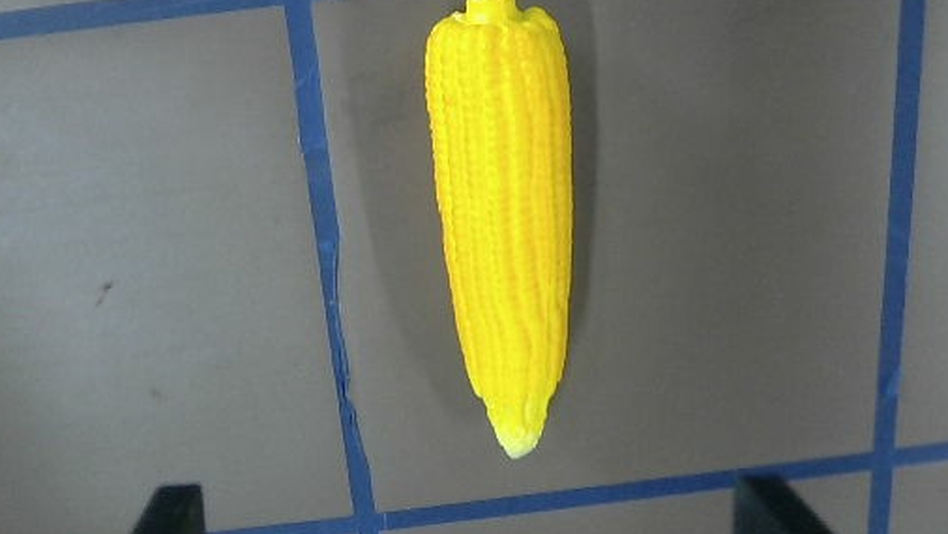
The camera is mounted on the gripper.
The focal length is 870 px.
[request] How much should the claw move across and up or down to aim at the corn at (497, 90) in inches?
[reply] right by 0.8 inches / up by 3.0 inches
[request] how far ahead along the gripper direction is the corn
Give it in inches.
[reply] 5.6 inches
